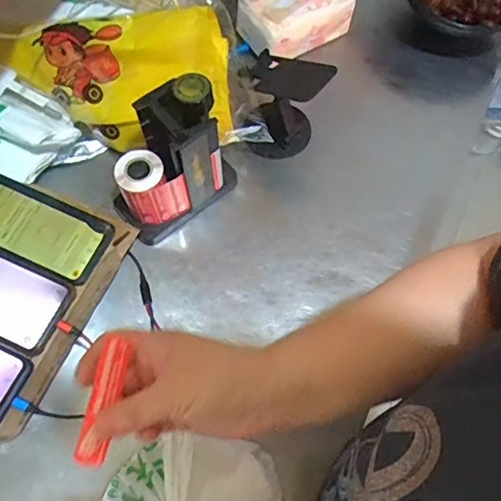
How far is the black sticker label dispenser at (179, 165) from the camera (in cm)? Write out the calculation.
Edge pixels: (171, 80), (171, 234)
Physical size ≈ 17.8 cm
Apparent size = 234 - 80 = 154 px
Focal length ≈ 510 px
Depth = focal length × physical size / apparent size = 510 × 17.8 / 154 = 58.9 cm
